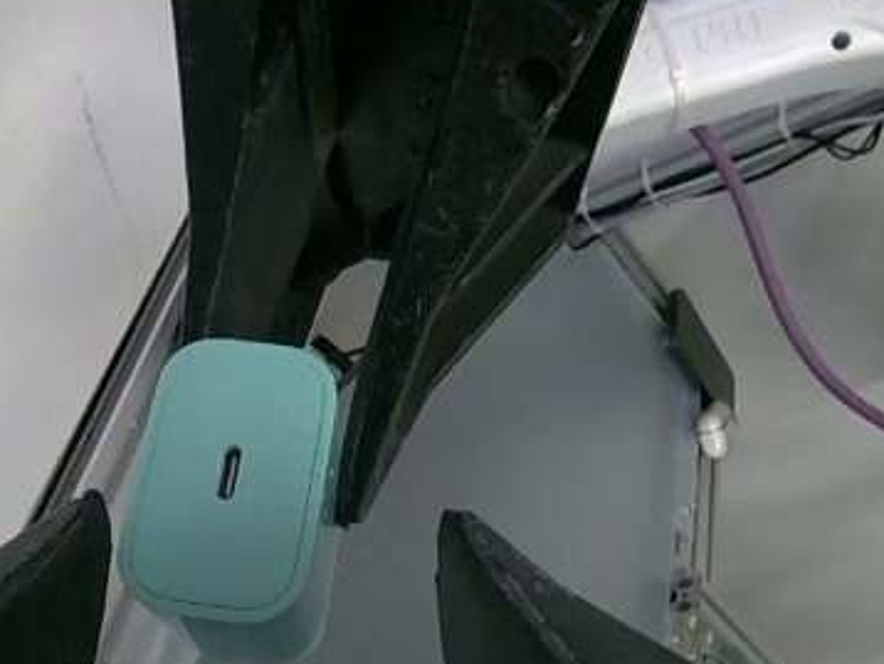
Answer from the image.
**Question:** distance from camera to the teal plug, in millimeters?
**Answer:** Approx. 136mm

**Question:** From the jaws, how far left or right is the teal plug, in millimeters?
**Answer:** Left 6mm

